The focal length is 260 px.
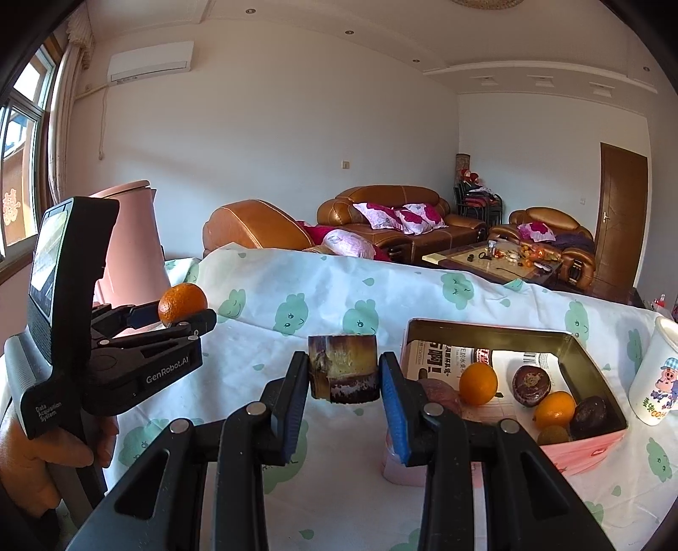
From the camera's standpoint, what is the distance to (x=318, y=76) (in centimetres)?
210.4

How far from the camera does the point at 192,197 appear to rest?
1.893 metres

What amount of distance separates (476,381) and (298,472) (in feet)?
0.516

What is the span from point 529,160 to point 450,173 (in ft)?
4.712

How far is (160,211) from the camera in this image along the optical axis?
5.760ft

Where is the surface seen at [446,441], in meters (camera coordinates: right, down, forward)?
(0.029, 0.041, 0.059)

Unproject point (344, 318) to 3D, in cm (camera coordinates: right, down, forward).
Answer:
(0.3, 3.1, 31.5)

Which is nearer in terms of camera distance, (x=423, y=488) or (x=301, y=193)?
(x=423, y=488)

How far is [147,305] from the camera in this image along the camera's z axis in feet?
0.588

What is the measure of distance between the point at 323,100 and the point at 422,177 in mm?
1865

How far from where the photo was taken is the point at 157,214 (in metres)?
1.748

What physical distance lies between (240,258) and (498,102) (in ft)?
15.978

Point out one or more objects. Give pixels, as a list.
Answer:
- small green fruit [552,434]
- pink tin box [584,449]

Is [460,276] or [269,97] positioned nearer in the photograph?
[460,276]

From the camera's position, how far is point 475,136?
137.39 inches

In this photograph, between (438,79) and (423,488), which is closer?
(423,488)

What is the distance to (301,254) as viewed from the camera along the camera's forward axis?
383mm

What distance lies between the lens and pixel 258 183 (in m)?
2.217
